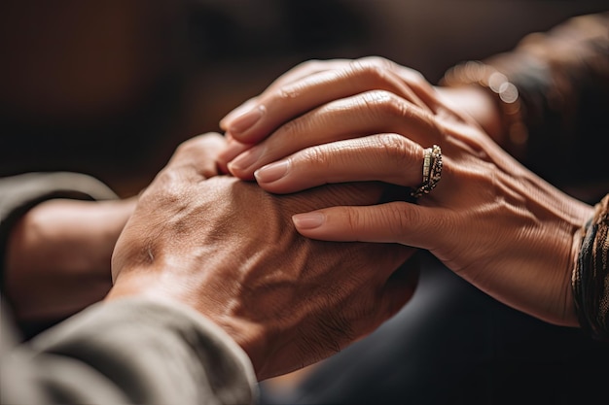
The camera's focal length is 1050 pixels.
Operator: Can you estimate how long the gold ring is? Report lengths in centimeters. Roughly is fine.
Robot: 2
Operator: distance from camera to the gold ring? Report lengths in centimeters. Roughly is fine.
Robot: 38
